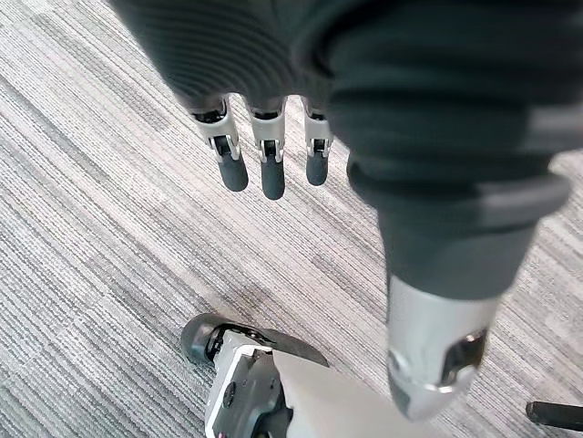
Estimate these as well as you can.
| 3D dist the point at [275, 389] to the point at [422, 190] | 127 millimeters. |
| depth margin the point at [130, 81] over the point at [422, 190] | 436 millimeters. |
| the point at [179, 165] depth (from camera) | 468 millimeters. |
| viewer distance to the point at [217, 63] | 67 millimeters. |
